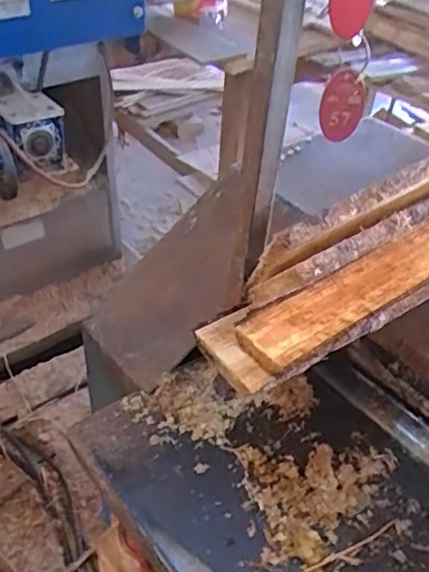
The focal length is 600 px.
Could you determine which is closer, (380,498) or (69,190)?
(380,498)

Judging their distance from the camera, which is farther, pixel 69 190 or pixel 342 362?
pixel 69 190

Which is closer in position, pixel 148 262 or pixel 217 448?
pixel 217 448

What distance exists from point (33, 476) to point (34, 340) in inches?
16.77

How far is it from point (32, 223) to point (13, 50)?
501 millimetres

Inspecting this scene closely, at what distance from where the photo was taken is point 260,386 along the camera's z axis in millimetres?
404

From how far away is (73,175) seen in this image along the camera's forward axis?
1531 millimetres

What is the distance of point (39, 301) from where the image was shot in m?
1.71

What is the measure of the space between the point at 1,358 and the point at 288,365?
1.43 meters

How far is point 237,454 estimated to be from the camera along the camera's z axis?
516 millimetres

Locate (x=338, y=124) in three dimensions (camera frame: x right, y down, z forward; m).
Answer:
(0.084, -0.109, 0.407)

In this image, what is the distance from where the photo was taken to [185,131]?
2.53 m

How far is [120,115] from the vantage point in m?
2.11

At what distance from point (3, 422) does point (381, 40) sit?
1.39 metres

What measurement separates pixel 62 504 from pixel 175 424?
938 mm

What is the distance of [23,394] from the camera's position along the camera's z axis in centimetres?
156.9

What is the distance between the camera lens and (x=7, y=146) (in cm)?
122.0

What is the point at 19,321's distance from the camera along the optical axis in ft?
5.52

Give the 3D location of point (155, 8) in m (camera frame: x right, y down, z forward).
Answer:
(-0.141, -0.665, 1.458)

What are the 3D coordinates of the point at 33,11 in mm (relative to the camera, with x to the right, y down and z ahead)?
(-339, -512, 1134)

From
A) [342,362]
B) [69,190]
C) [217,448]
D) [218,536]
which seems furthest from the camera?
[69,190]

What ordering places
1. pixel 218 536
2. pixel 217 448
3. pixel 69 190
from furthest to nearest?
pixel 69 190 > pixel 217 448 > pixel 218 536

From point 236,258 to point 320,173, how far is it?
233 mm
